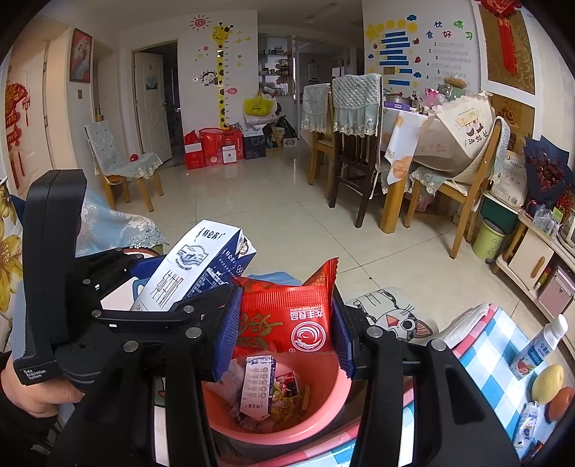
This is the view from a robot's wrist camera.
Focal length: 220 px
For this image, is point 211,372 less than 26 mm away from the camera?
Nope

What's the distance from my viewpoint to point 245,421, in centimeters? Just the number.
29.4

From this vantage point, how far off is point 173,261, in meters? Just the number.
0.164

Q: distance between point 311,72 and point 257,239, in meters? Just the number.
4.257

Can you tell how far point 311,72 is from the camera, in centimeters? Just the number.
370.5

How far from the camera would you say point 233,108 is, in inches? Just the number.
103.0

